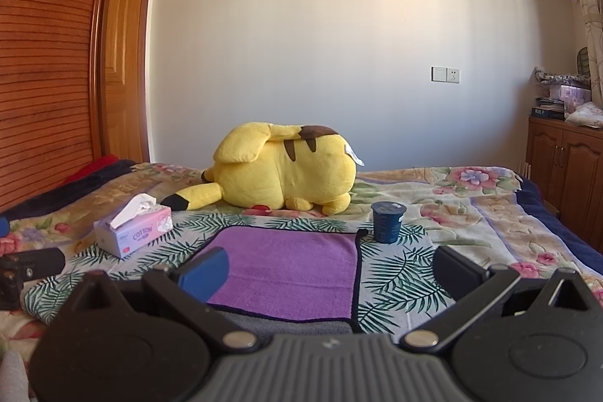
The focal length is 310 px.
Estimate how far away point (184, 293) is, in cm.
7.1
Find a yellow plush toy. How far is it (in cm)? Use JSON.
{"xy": [296, 167], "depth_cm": 77.0}
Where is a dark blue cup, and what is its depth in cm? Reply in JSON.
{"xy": [387, 214], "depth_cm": 55.7}
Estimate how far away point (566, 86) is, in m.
1.282
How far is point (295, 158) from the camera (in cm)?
77.6
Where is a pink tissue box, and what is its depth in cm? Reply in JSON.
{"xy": [138, 231], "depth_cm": 48.9}
